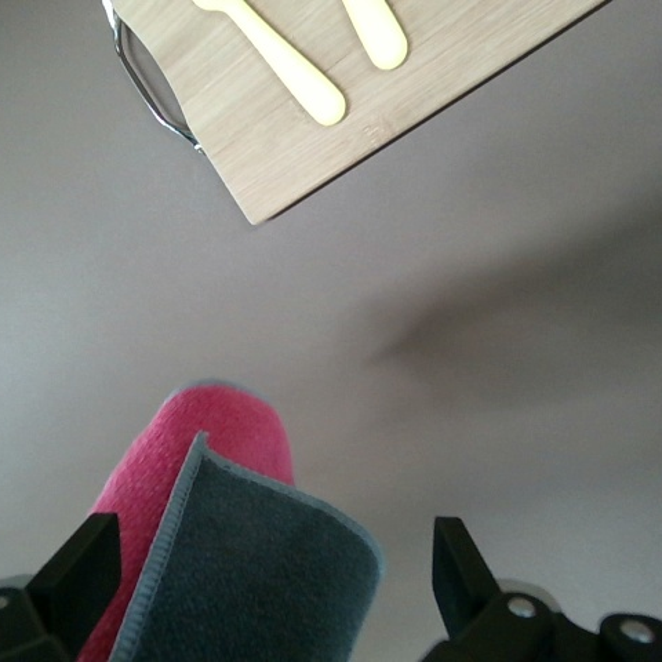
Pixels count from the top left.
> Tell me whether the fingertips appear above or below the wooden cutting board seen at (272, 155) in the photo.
below
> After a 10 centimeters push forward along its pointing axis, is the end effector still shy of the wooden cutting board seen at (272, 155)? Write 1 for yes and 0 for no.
1
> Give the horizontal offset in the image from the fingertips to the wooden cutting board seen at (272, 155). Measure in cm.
left: 1.6
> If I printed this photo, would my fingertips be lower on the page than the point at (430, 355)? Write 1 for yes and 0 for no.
1
